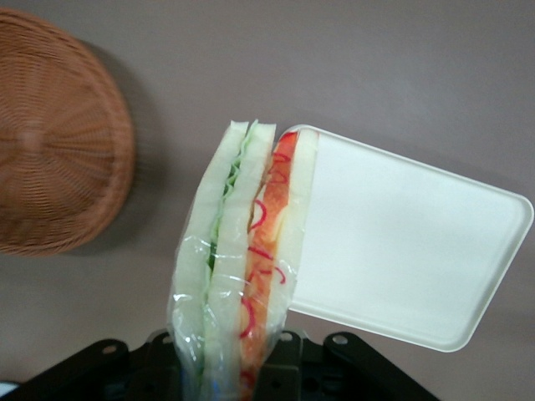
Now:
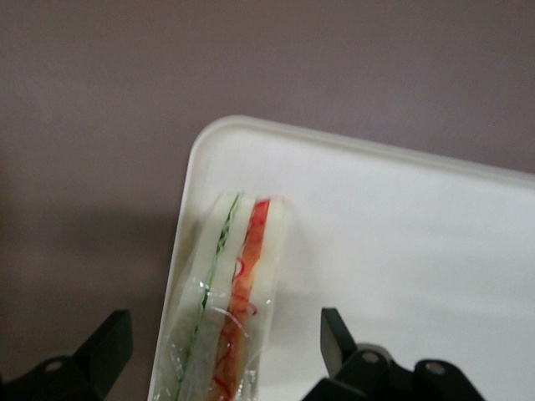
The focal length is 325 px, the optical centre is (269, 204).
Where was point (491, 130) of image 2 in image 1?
[441, 145]
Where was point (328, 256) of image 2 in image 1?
[344, 203]
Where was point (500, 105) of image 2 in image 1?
[448, 132]
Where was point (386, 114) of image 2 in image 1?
[386, 129]
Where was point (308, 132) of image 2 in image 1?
[343, 135]
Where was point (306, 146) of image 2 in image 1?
[340, 143]
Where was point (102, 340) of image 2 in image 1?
on the gripper
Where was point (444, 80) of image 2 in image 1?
[421, 115]
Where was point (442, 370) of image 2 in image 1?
on the gripper
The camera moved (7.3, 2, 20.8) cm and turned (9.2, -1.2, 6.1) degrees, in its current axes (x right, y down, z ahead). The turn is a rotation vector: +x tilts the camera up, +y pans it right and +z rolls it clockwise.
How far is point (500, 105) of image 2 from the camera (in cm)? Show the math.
In image 1: (448, 132)
Lens distortion: small
With the camera's turn undone = (448, 132) rotated by (-9.2, 1.2, -6.1) degrees = (446, 166)
Disparity in y = 166 − 105 = 61 px
Pixels from centre = 166 − 204 = -38 px
Depth = (focal length × move down − pixels from centre × move ahead) ÷ disparity = (325 × 2 − (-38) × 20.8) ÷ 61 = (650 − (-790.4)) ÷ 61 = 1440.4 ÷ 61 = 23.6 cm
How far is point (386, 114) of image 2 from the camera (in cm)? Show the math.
In image 1: (386, 129)
Lens distortion: small
With the camera's turn undone = (386, 129) rotated by (-9.2, 1.2, -6.1) degrees = (385, 170)
Disparity in y = 170 − 114 = 56 px
Pixels from centre = 170 − 204 = -34 px
Depth = (focal length × move down − pixels from centre × move ahead) ÷ disparity = (325 × 2 − (-34) × 20.8) ÷ 56 = (650 − (-707.2)) ÷ 56 = 1357.2 ÷ 56 = 24.2 cm
